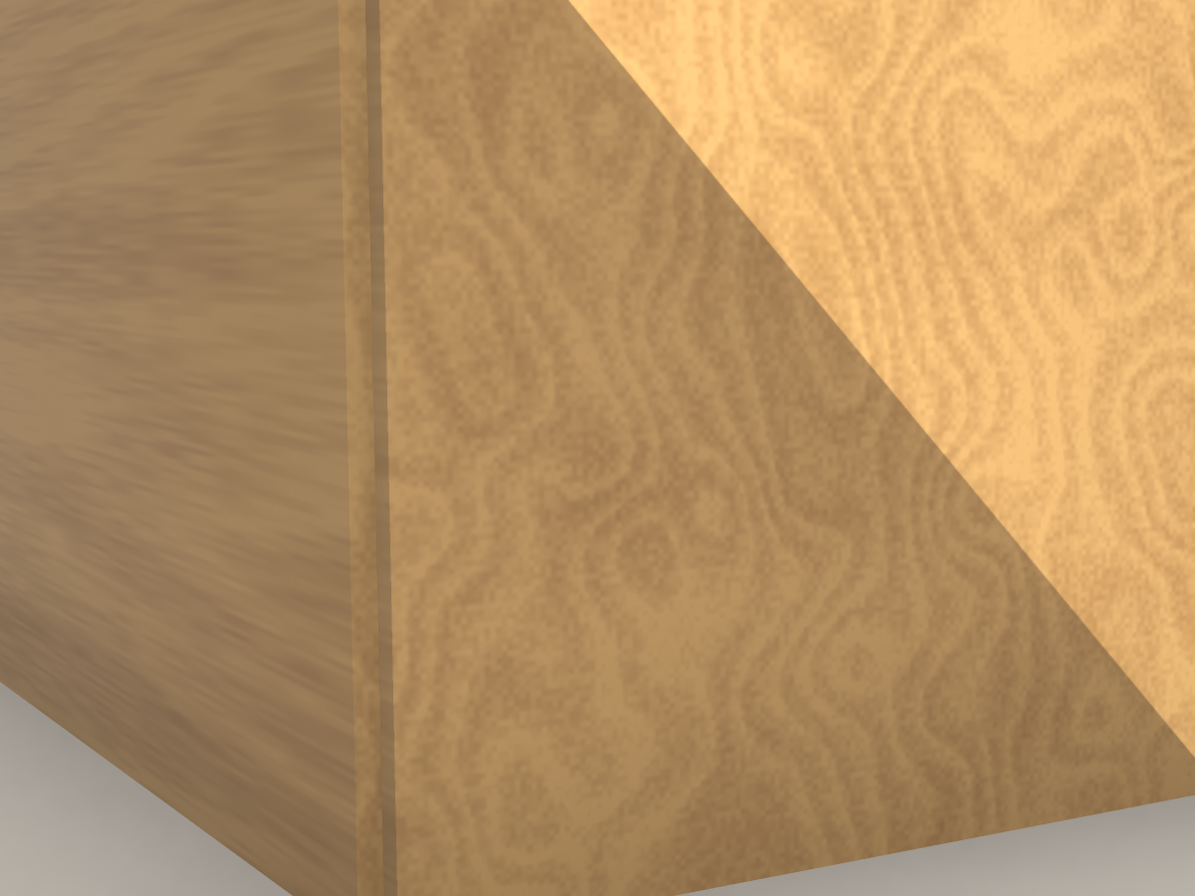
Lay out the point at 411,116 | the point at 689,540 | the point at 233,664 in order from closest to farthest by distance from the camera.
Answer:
the point at 411,116 → the point at 689,540 → the point at 233,664

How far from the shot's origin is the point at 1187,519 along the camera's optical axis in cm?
31.9

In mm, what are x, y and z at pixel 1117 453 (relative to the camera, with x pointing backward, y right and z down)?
(-311, 77, 1)

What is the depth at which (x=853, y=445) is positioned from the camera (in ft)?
0.940

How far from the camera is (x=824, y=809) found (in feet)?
0.949

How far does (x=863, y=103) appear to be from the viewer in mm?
282

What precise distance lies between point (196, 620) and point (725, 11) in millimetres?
117

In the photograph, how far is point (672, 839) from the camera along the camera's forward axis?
0.277m

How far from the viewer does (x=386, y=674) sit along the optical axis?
257 mm

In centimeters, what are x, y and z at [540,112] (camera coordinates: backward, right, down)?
(-25.8, -0.7, -4.1)

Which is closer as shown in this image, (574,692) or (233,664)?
(574,692)

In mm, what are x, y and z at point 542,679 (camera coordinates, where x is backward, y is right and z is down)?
(-265, -7, 29)

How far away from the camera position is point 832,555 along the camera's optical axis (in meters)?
0.286

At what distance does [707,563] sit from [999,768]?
0.199ft

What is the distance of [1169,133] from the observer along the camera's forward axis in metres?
0.310

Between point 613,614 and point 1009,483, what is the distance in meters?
0.067

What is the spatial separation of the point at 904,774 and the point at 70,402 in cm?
15.8

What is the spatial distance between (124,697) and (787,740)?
0.117 meters

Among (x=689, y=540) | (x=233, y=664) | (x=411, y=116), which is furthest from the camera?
(x=233, y=664)

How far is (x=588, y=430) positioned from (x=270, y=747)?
6.3cm

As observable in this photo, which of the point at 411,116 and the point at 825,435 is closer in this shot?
the point at 411,116

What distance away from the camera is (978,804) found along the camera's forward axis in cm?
30.3
